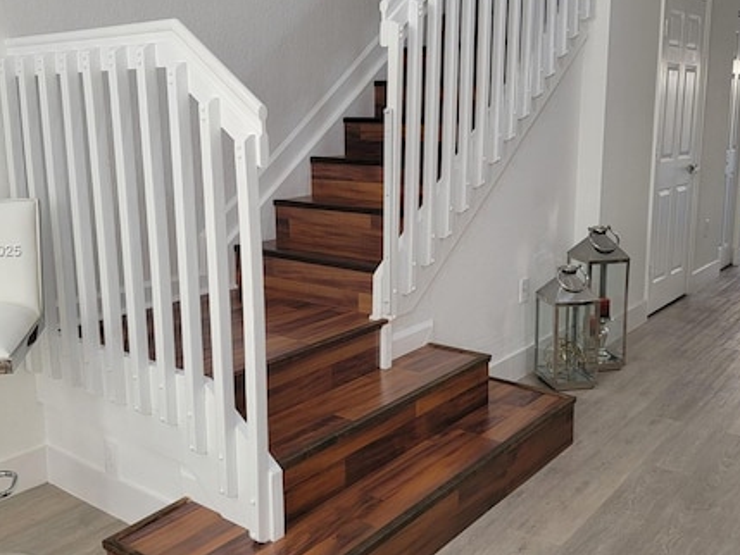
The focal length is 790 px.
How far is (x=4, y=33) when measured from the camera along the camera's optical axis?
96.1 inches

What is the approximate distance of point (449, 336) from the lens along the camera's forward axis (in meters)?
3.34

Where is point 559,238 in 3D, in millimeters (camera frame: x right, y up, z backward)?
(995, 205, -4145)

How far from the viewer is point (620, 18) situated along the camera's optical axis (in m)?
4.13

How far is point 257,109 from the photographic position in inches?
68.5

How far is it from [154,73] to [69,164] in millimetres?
462

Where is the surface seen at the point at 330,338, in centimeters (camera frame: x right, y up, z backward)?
(-13, -20, -264)

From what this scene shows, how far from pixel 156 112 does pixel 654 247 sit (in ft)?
12.4

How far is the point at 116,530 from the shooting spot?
8.04ft

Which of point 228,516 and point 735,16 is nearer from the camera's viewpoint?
point 228,516

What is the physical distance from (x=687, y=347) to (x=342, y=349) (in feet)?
8.25

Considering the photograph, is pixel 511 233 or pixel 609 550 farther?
pixel 511 233

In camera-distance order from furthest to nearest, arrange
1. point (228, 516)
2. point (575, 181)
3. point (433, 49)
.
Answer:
point (575, 181) → point (433, 49) → point (228, 516)

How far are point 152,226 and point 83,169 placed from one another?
0.43 m

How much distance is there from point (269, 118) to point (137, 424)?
5.25ft

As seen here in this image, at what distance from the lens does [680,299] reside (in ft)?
18.0

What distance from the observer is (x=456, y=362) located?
295 cm

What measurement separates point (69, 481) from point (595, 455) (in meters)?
1.91

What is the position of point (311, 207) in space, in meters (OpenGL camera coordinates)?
(-0.25, 0.30, -3.32)

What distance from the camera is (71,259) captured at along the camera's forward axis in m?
2.41

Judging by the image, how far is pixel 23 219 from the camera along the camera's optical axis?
7.07 feet

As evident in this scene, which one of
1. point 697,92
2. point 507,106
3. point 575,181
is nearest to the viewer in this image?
point 507,106

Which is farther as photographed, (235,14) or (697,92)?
(697,92)
